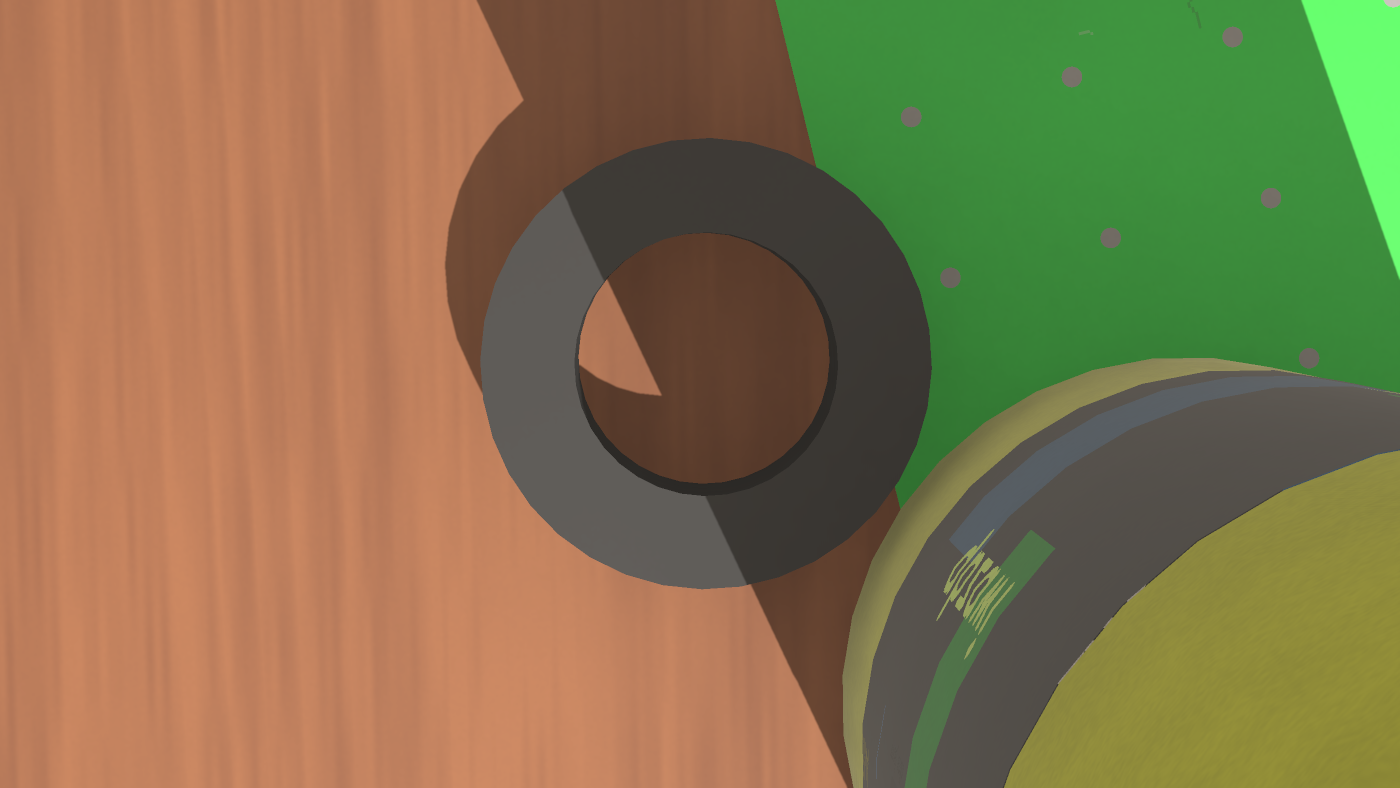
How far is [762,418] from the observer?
390 mm

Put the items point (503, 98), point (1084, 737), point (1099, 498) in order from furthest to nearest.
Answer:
point (503, 98)
point (1099, 498)
point (1084, 737)

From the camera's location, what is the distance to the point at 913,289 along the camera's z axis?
1.212ft

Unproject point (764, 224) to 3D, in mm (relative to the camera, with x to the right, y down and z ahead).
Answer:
(8, -21, 369)

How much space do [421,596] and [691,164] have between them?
6.7 cm

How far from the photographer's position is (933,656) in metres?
0.300

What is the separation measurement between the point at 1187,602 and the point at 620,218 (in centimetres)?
16.0

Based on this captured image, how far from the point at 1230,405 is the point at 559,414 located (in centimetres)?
9.8

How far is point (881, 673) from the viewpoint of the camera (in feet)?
1.109

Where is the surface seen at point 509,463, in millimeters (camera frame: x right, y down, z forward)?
(-23, 8, 370)

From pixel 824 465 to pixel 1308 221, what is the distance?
0.072 m

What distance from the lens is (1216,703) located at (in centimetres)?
19.1

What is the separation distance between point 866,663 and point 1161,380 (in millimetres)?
48

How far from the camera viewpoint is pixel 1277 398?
29.8 centimetres

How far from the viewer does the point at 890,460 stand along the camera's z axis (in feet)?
1.216

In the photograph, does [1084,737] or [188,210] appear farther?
[188,210]

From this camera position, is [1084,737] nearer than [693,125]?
Yes

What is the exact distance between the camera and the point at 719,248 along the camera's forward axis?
0.389 metres

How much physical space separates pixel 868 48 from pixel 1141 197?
0.130ft

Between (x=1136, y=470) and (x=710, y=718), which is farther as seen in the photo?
(x=710, y=718)

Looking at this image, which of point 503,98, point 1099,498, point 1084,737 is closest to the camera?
point 1084,737

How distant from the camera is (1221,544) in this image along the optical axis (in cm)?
22.8

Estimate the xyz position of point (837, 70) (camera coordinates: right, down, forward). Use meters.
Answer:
(0.017, -0.041, 0.387)
